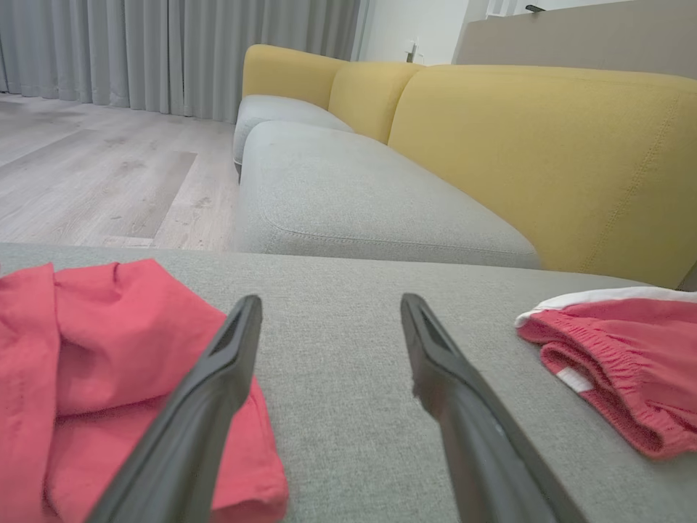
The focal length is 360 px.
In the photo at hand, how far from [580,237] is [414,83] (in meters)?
0.995

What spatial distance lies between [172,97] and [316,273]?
3458 mm

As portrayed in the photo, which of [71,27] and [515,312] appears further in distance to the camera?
[71,27]

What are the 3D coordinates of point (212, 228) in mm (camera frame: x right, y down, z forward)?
(-481, -117, 1233)

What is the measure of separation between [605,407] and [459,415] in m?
0.232

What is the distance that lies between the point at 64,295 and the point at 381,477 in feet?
0.567

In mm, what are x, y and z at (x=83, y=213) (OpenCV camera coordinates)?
(-906, -167, 1153)

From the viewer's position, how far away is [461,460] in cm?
6.5

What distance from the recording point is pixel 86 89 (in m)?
2.857

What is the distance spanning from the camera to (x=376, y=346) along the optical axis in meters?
0.249

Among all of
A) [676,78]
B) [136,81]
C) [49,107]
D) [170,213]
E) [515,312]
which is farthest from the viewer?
[136,81]

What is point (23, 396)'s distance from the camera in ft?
0.376

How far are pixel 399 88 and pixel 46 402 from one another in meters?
1.670

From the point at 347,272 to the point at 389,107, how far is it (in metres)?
1.425

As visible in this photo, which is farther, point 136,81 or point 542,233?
point 136,81

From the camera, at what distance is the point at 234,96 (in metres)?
3.221

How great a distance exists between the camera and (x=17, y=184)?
1.236 meters

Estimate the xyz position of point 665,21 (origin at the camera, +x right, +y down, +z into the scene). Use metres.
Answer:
(0.760, -0.577, 0.860)

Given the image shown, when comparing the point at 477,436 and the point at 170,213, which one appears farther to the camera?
the point at 170,213

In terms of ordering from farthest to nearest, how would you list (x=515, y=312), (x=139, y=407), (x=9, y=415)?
1. (x=515, y=312)
2. (x=139, y=407)
3. (x=9, y=415)

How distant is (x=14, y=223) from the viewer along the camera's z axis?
1.008 metres

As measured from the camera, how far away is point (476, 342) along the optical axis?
27.8 cm

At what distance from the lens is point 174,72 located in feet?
9.848
